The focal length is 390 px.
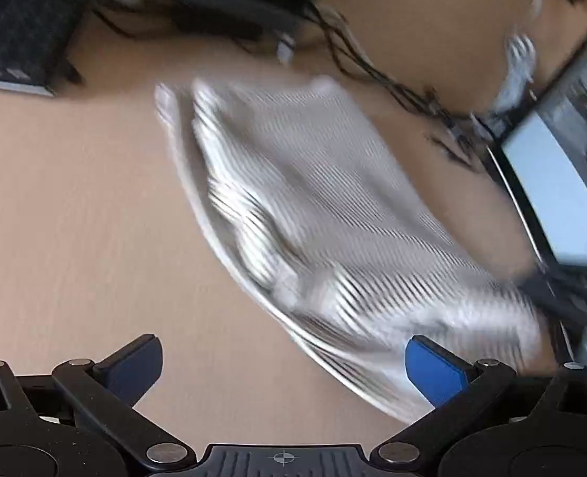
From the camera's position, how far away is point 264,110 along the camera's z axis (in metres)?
0.29

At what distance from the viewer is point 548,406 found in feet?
0.22

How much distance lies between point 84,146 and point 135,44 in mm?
169

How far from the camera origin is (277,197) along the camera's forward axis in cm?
24.0

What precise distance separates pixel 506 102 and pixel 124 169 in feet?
1.78

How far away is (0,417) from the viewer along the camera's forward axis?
0.06 metres

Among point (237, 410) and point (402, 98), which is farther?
point (402, 98)

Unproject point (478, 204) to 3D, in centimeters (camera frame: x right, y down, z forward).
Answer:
(23.0, -4.4, 45.8)

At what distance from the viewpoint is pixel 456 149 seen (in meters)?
0.52

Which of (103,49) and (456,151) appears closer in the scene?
(103,49)

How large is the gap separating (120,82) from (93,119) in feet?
0.20

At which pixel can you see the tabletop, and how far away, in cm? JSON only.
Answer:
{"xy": [18, 212], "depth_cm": 20.3}

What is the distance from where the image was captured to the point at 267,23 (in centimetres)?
29.4

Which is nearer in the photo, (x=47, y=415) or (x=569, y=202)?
(x=47, y=415)

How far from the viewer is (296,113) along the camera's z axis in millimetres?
307

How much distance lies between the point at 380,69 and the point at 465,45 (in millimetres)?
132

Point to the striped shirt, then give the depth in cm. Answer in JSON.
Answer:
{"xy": [324, 212], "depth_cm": 24.8}

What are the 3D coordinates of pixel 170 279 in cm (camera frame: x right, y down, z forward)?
(-7.2, 2.4, 22.6)

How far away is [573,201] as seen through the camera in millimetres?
387
